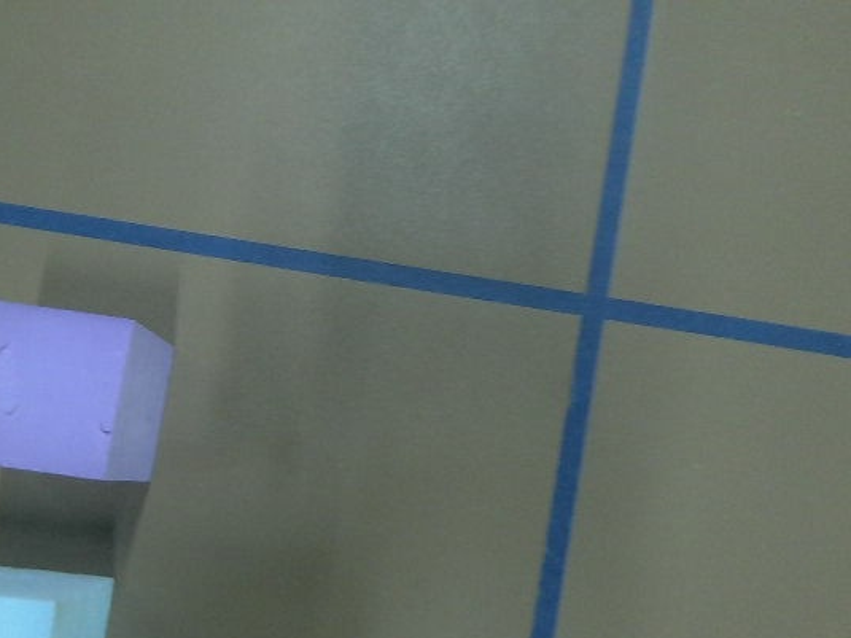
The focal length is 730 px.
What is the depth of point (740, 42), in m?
0.35
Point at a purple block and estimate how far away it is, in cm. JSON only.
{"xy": [61, 389], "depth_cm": 27.6}
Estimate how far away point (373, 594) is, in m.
0.32
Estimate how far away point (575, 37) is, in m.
0.35
